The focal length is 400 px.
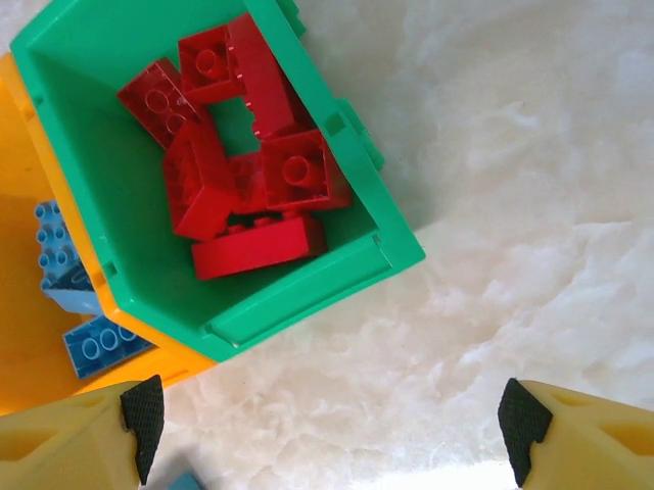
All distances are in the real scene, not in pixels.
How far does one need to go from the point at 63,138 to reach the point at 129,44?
65 millimetres

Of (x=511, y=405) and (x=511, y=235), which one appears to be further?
(x=511, y=235)

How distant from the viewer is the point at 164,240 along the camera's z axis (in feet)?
0.652

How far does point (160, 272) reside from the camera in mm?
186

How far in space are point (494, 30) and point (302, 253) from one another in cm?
14.4

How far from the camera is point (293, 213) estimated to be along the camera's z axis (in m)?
0.195

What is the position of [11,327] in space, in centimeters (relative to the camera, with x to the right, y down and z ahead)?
(-18.7, 4.6, 23.6)

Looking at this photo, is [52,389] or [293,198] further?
[52,389]

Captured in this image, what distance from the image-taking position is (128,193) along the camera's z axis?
19.3 centimetres

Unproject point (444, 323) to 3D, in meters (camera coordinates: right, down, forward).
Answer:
(0.060, 0.038, 0.206)

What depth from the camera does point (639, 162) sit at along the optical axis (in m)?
0.178

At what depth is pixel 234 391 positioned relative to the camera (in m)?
0.245

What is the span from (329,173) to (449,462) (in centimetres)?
15.9

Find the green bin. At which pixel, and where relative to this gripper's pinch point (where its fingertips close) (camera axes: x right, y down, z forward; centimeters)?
[297,301], offset (-1.4, -1.1, 9.6)

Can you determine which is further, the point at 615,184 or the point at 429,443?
the point at 429,443

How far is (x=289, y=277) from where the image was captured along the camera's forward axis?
18.2 cm

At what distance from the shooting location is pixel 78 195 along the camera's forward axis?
0.572ft

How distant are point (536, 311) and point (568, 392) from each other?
0.121m
